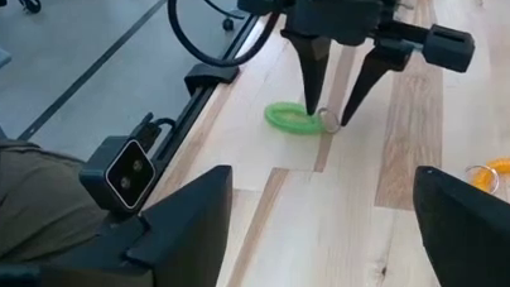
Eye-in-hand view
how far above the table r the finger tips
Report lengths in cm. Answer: roughly 16.8 centimetres
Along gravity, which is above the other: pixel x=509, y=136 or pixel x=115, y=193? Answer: pixel x=115, y=193
